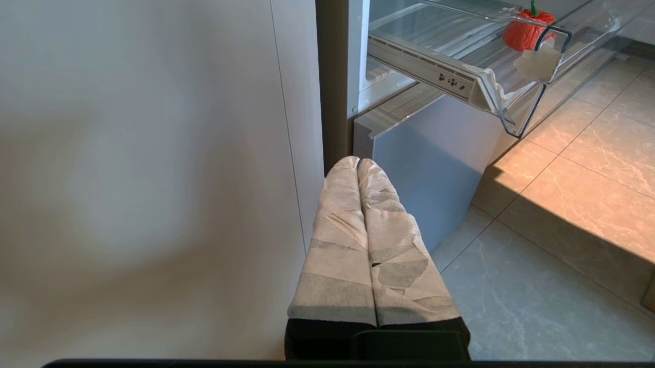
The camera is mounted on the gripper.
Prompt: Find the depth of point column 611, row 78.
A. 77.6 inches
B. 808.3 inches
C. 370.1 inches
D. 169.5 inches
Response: A.

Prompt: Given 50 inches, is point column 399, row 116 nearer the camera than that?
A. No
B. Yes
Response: B.

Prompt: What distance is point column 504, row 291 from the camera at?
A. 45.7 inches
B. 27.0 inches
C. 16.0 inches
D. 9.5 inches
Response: A.

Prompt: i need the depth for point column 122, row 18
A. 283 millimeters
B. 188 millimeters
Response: A.

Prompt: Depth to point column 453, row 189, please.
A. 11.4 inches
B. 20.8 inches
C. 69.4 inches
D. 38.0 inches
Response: D.

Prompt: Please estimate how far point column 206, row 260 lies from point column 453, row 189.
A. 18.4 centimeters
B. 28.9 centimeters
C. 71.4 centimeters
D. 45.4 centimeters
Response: C.

